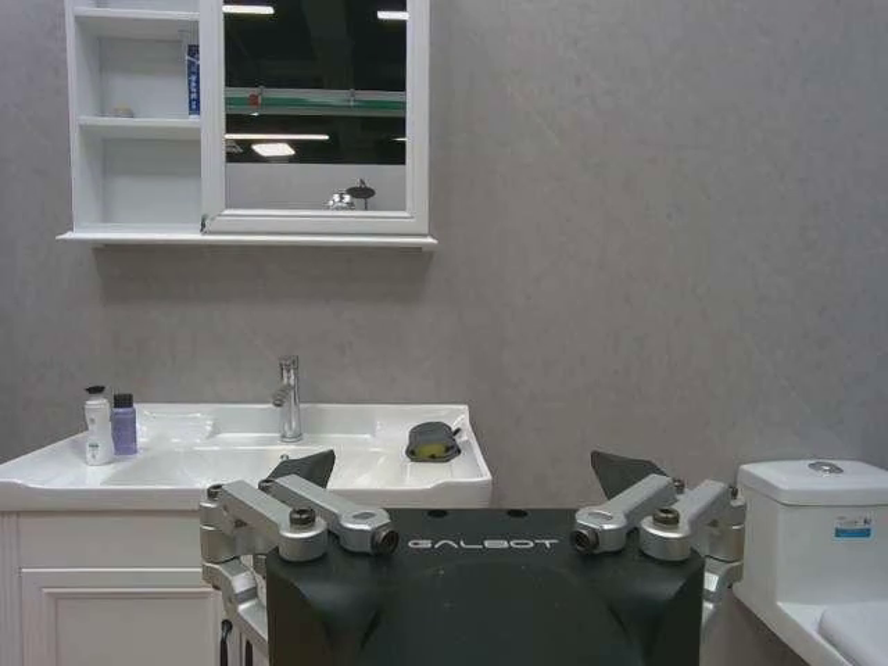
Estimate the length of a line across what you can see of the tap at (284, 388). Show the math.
Actual size ≈ 19.0 cm
Edges: (283, 357), (288, 442)
Size in the image = sqrt((288 - 283)^2 + (442 - 357)^2) = 85 px
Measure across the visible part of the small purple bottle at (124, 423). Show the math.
Actual size ≈ 11.8 cm
Edges: (124, 394), (124, 454)
Size in the image = 454 - 394 = 60 px
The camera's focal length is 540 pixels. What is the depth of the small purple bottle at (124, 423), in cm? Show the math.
Distance from the camera = focal length * actual size / size in the image = 540 * 11.8 / 60 = 106.2 cm
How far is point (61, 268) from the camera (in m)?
1.220
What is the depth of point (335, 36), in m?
1.129
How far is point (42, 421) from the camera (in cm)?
124.2
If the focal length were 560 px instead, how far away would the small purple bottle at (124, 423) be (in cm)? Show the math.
Distance from the camera = focal length * actual size / size in the image = 560 * 11.8 / 60 = 110.1 cm
